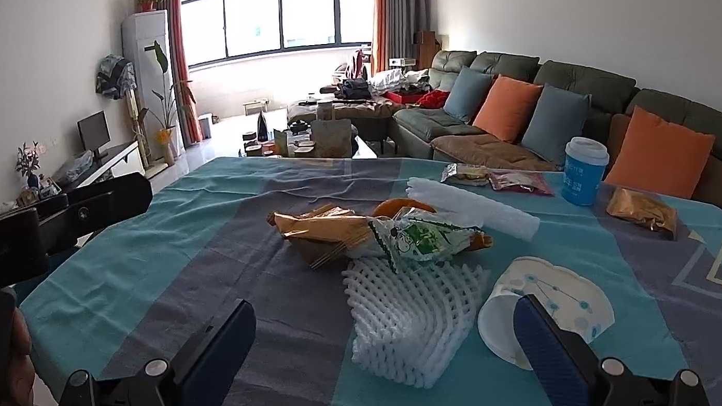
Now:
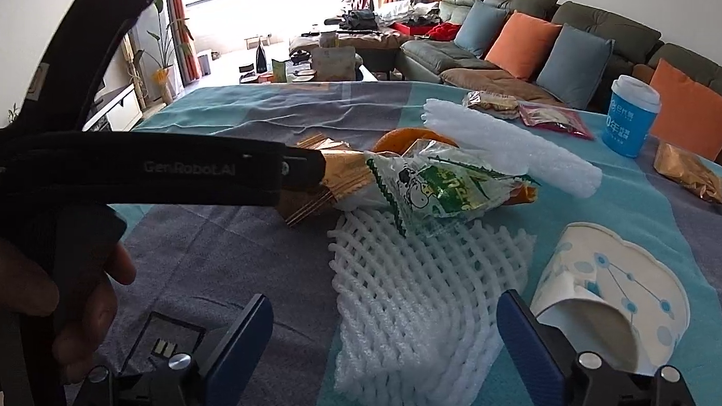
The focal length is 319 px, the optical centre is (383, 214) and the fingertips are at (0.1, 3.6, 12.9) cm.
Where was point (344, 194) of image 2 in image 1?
[353, 245]
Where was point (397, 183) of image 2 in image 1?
[389, 237]
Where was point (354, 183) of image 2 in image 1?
[360, 237]
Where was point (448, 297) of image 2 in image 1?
[425, 309]
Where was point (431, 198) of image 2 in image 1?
[411, 245]
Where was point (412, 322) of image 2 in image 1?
[402, 322]
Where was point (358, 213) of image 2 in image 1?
[363, 259]
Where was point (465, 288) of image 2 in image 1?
[437, 304]
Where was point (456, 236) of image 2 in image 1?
[432, 273]
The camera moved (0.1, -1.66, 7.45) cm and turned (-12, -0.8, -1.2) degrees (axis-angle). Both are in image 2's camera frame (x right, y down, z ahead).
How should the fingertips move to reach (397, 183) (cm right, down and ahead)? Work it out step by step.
In image 1: (389, 237)
Lens distortion: small
Corrected for the turn = (389, 237) rotated by (12, 0.8, 1.2) degrees = (394, 170)
Disparity in y = 170 - 183 = -13 px
Pixels from centre = 170 - 214 = -44 px
Depth = (focal length * move down - pixels from centre * move ahead) / disparity = (319 * (-1.66) - (-44) * 7.45) / (-13) = (-529.54 - (-327.8)) / (-13) = -201.74 / (-13) = 15.5 cm
Right of the camera = (x - centre x) * depth / focal length = (397 - 383) * 15.5 / 319 = 0.7 cm
Down from the camera = (y - centre y) * depth / focal length = (183 - 214) * 15.5 / 319 = -1.5 cm
From the fingertips = (right, down, depth) - fingertips = (0.7, -1.5, 15.5) - (0.1, 3.6, 12.9) = (0.6, -5.1, 2.6) cm
Between the fingers? no
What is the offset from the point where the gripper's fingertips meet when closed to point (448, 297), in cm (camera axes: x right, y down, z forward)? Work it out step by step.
In image 1: (425, 309)
Lens distortion: small
Corrected for the turn = (425, 309) rotated by (12, 0.8, 1.2) degrees = (427, 241)
Disparity in y = 241 - 297 = -56 px
Pixels from centre = 241 - 214 = 27 px
Depth = (focal length * move down - pixels from centre * move ahead) / disparity = (319 * (-1.66) - 27 * 7.45) / (-56) = (-529.54 - 201.15) / (-56) = -730.69 / (-56) = 13.0 cm
Right of the camera ~ 2.7 cm
Down from the camera ~ 3.6 cm
From the fingertips = (right, down, depth) - fingertips = (2.7, 3.6, 13.0) - (0.1, 3.6, 12.9) = (2.6, 0.0, 0.1) cm
Between the fingers? maybe
